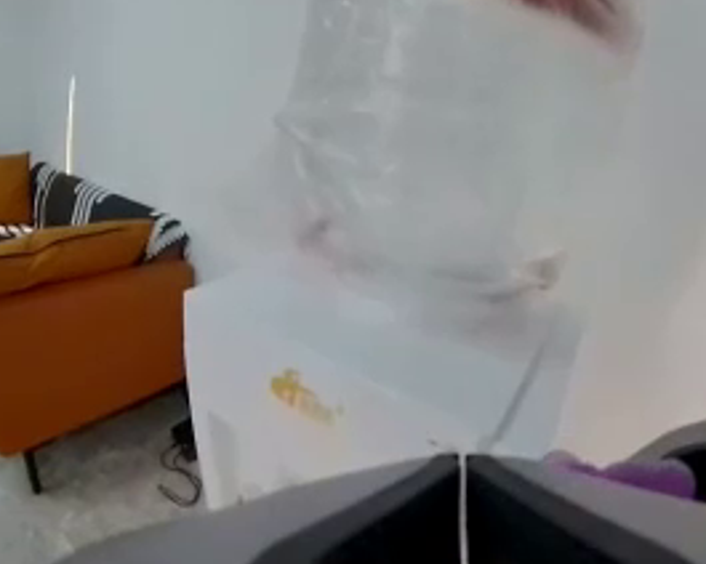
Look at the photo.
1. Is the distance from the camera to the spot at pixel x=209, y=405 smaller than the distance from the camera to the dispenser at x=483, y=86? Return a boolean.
false
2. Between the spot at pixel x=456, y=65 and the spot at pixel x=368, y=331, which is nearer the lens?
spot at pixel x=456, y=65
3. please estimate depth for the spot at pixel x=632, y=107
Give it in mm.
503
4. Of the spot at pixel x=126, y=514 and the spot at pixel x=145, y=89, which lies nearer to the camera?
spot at pixel x=126, y=514
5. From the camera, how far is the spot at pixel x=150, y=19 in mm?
1254
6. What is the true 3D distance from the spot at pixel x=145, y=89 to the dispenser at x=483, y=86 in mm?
1495
